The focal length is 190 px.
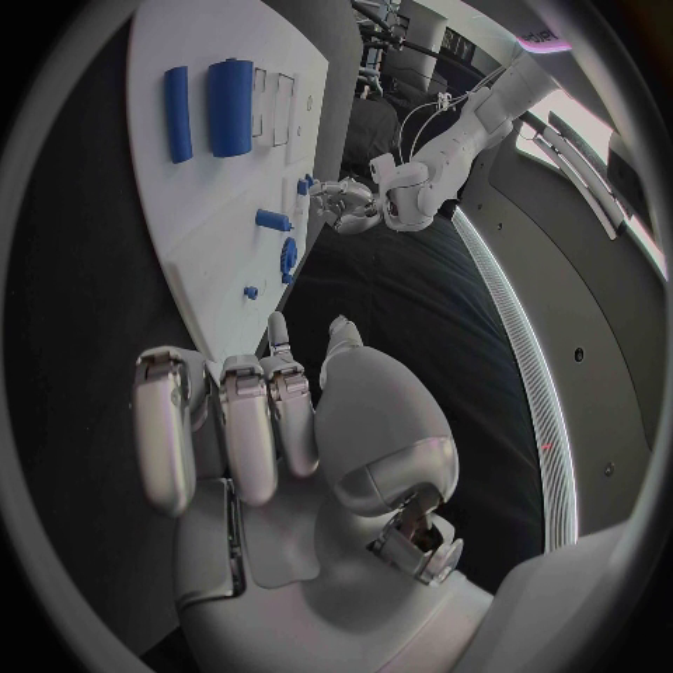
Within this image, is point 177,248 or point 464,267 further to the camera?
point 464,267

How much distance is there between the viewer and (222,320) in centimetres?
17.4

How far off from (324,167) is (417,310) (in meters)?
0.960

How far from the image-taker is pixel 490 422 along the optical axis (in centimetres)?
87.5

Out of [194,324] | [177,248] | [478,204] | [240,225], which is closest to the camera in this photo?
[177,248]

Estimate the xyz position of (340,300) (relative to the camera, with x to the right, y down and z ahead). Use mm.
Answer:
(49, -163, 1091)

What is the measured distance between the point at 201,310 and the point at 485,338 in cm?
172.8

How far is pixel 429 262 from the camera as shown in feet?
5.082

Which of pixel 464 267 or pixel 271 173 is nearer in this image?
pixel 271 173

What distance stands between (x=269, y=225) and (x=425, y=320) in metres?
1.183

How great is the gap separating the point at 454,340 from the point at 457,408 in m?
0.411

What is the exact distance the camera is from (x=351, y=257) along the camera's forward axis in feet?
4.336

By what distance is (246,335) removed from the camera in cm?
25.6

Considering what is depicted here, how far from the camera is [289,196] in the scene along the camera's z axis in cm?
28.1

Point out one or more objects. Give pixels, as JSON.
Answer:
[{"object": "thick blue cylinder", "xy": [229, 105]}, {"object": "slim blue bar", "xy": [177, 114]}]

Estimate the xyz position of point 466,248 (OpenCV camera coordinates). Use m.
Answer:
(1.793, -0.928, 2.042)

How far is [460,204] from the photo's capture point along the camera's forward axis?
2.393 meters

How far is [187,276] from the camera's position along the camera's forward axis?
0.368ft
